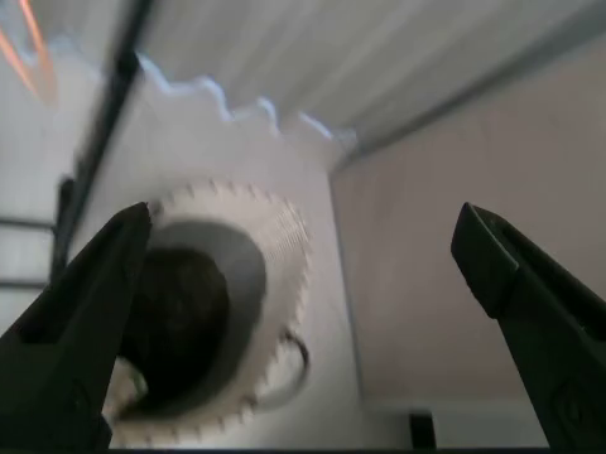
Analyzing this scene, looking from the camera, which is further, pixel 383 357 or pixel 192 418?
pixel 383 357

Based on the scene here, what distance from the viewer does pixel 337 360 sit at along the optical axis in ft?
4.303

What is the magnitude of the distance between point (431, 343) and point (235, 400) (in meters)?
0.698

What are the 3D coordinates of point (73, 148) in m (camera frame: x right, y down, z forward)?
(-0.593, -0.204, 1.011)

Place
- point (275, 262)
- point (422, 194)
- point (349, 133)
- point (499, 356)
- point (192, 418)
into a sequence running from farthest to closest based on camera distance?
point (349, 133) → point (422, 194) → point (499, 356) → point (275, 262) → point (192, 418)

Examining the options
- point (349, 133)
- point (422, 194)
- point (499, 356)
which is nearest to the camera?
point (499, 356)

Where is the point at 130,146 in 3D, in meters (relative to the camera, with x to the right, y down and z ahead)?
(-0.482, -0.224, 1.107)

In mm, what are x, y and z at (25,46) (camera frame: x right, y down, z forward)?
(-719, -471, 1000)

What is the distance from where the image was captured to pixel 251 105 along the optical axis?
1.369 m

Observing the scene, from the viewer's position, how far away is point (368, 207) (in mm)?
1400

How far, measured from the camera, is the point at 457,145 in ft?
3.896

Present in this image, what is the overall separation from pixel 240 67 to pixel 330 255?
26.40 inches

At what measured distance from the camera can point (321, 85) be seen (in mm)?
1285

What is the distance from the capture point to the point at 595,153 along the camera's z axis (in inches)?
37.04

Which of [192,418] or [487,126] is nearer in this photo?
[192,418]

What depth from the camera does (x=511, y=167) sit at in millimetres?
1073

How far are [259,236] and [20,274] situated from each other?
54.5cm

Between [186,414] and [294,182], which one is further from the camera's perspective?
[294,182]

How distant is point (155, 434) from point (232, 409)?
124mm

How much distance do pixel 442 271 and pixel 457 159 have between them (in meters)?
0.319

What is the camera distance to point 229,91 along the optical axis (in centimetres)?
130.6

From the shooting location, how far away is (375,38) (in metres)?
1.120

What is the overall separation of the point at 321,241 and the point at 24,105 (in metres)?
0.951
